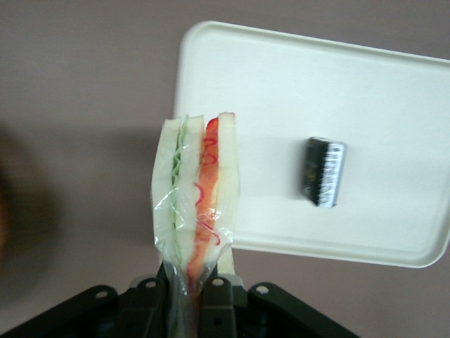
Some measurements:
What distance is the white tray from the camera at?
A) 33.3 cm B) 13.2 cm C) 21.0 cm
A) 33.3 cm

